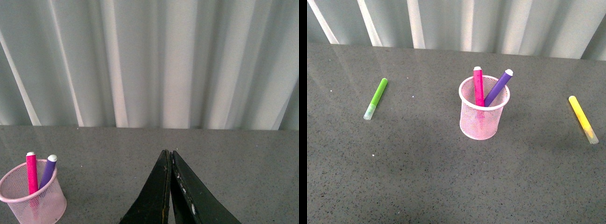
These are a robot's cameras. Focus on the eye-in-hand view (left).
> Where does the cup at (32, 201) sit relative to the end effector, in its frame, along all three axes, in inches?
Left 7 inches, down 8 inches, forward 4 inches
